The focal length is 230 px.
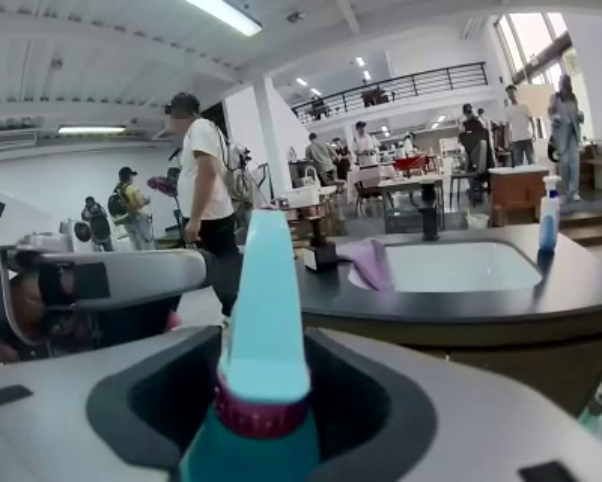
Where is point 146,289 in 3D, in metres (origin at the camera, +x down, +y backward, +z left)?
(0.027, -0.100, 0.078)

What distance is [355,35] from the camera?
7.150 feet

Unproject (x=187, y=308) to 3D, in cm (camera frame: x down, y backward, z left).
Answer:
(68.3, -202.9, 108.8)

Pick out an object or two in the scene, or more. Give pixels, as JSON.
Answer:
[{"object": "teal spray bottle", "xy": [255, 464]}]

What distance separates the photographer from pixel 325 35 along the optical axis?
2280mm

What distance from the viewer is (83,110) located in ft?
6.90

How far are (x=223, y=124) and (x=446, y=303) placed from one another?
4.70 metres

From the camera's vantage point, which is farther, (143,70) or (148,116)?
(148,116)

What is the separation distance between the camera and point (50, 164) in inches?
101.49

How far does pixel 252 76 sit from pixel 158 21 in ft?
5.36

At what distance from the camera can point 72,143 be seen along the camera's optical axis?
9.269 ft

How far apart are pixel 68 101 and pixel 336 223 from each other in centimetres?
428.4

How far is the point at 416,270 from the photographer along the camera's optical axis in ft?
2.24

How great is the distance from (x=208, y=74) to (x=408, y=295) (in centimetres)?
339.3

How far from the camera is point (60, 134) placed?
2.59 m

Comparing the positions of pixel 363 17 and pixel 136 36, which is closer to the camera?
pixel 136 36

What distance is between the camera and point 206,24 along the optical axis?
5.449ft

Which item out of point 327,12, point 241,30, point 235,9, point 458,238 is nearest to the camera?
point 458,238
